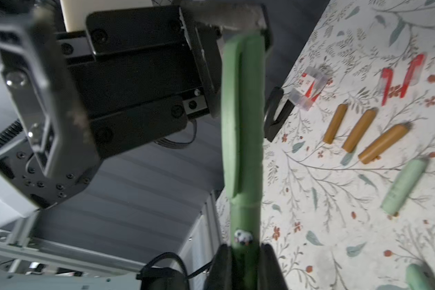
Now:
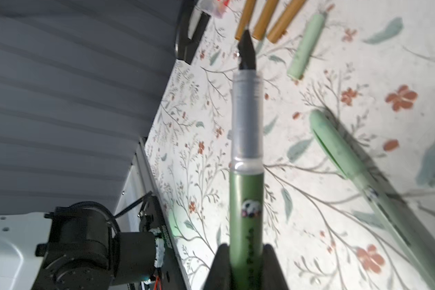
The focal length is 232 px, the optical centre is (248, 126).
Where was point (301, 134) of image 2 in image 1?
[394, 278]
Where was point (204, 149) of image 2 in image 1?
[280, 237]
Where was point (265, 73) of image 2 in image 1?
[353, 190]
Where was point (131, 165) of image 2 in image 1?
[201, 213]
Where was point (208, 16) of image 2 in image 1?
[292, 105]
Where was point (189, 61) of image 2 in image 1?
[270, 139]
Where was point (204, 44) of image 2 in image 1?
[287, 129]
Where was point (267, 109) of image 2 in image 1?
[354, 229]
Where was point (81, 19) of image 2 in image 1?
hidden
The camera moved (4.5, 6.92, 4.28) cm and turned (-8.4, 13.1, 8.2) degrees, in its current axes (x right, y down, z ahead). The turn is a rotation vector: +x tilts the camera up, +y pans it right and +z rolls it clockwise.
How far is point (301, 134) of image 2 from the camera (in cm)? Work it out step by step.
Match in image 1: (394, 278)
Lens distortion: small, but non-square pixels can throw off triangulation
Depth by eye ≈ 20.3 cm
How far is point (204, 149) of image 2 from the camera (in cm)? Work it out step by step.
Match in image 1: (280, 237)
Lens distortion: small, but non-square pixels can throw off triangulation
Depth by eye ≈ 32.6 cm
